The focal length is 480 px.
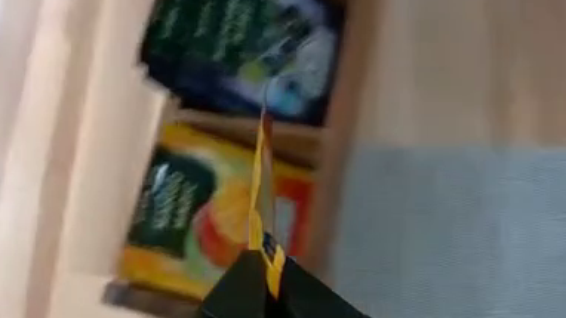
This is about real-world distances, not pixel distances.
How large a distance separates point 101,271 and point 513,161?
20.4 centimetres

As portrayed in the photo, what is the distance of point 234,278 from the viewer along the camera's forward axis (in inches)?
3.44

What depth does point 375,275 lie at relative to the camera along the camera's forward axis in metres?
0.219

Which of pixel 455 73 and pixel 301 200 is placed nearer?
pixel 301 200

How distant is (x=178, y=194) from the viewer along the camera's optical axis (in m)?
0.185

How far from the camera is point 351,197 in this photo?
9.15 inches

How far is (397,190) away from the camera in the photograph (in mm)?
231

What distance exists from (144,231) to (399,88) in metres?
0.144

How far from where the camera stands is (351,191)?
0.234 metres

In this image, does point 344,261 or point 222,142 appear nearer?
point 222,142

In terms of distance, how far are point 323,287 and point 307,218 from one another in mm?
107

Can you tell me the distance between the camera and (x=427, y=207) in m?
0.226

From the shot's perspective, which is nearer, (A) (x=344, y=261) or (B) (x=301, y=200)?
(B) (x=301, y=200)

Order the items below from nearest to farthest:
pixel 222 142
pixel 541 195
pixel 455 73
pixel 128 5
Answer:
pixel 222 142
pixel 541 195
pixel 455 73
pixel 128 5

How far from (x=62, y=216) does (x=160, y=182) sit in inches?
3.84

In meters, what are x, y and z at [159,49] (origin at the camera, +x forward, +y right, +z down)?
(0.181, -0.047, -0.041)

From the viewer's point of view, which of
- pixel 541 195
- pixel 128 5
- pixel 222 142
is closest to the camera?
pixel 222 142

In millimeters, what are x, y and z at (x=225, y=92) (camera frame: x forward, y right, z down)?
(188, -23, -26)

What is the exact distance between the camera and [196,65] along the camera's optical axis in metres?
0.185

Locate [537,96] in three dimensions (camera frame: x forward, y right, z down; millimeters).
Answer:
(237, 116, -28)

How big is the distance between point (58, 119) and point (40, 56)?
1.83 inches

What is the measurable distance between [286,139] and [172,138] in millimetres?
46

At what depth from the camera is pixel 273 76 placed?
196 millimetres
